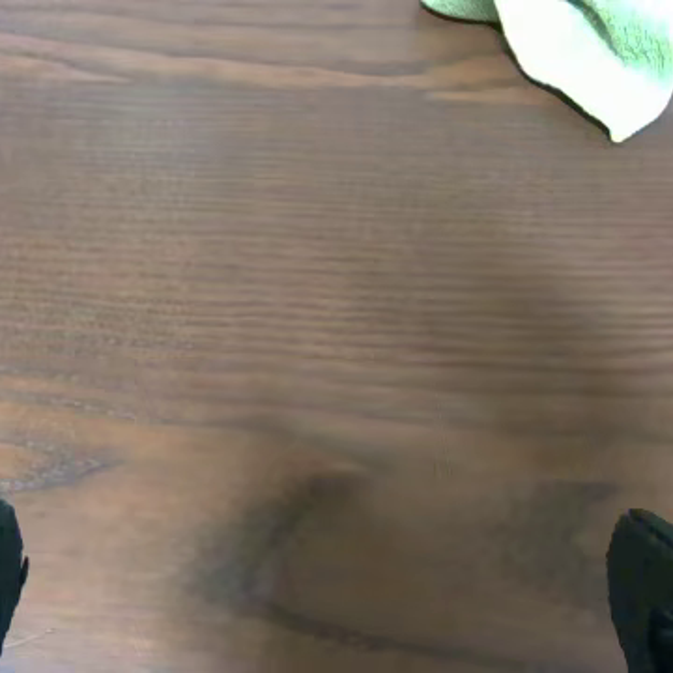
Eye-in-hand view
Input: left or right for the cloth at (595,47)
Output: right
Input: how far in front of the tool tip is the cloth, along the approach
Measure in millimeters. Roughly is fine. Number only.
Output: 238
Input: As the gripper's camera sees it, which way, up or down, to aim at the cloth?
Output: up
